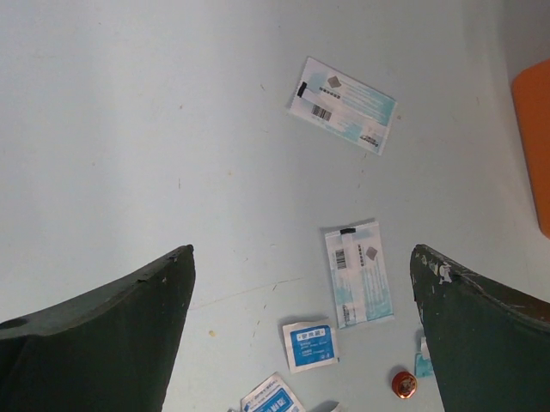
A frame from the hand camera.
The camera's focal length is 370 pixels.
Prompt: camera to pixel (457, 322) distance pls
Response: That's 0.100 m.

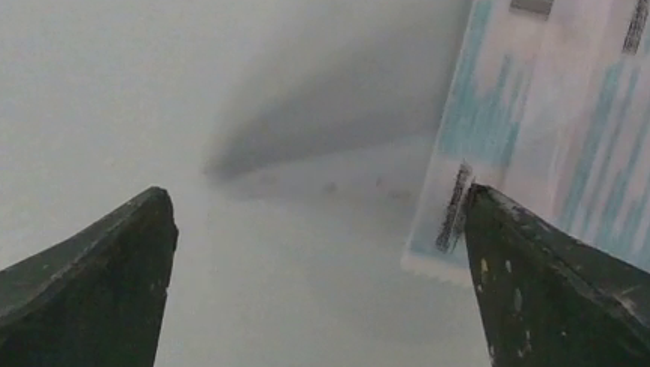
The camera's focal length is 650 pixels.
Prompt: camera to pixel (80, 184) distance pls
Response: That's 0.162 m.

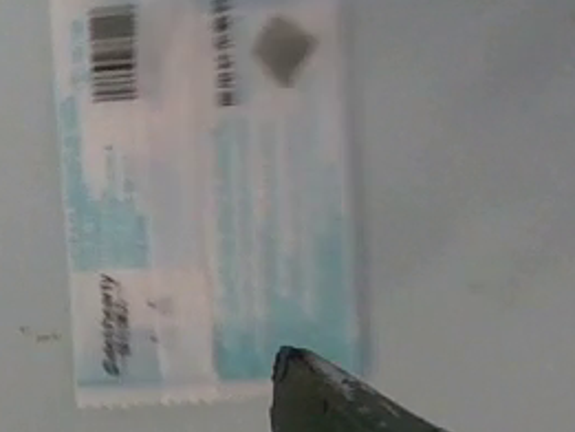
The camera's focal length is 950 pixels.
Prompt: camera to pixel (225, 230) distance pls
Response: That's 0.203 m.

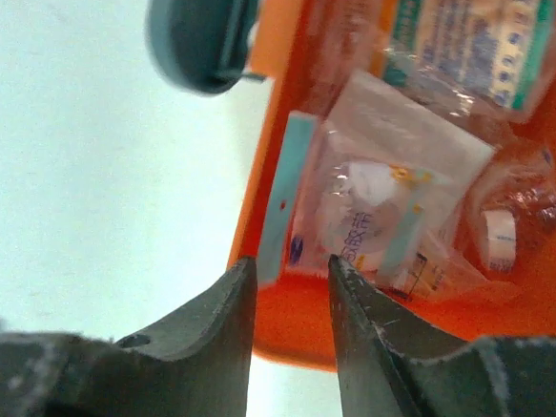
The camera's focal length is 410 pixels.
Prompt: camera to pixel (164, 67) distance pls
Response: That's 0.122 m.

